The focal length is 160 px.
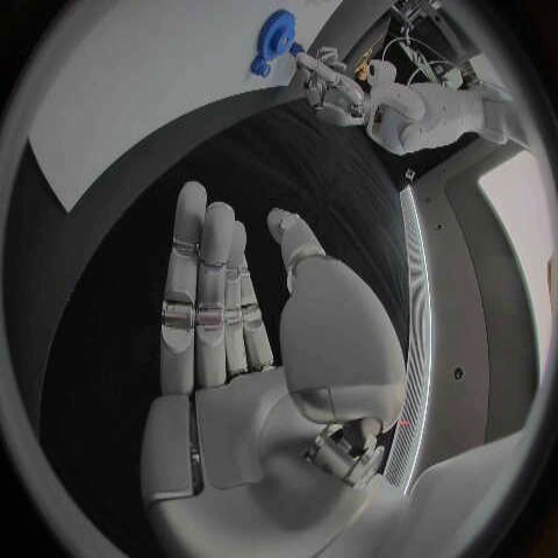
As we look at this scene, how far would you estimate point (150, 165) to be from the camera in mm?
129

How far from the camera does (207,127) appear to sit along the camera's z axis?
17.3cm

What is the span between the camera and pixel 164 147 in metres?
0.13

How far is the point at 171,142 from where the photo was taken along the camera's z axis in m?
0.14

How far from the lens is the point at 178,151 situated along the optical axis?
156 millimetres

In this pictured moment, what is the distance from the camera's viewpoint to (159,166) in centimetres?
14.3

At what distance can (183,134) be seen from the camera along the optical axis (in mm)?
144
